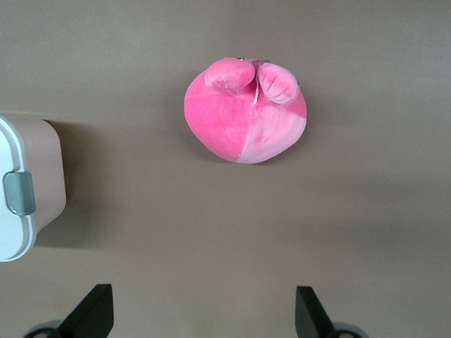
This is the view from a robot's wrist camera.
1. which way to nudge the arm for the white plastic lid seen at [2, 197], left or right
left
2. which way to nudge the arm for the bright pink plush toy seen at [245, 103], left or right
right
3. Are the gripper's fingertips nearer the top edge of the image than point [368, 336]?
yes
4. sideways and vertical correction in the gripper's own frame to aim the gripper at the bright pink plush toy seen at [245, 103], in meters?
0.035 m to the right; 0.130 m up
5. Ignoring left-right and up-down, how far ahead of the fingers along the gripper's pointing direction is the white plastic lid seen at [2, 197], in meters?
approximately 0.290 m
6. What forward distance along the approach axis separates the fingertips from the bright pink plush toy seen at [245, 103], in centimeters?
approximately 25.1 cm
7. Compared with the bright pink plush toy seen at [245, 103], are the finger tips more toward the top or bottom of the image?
bottom
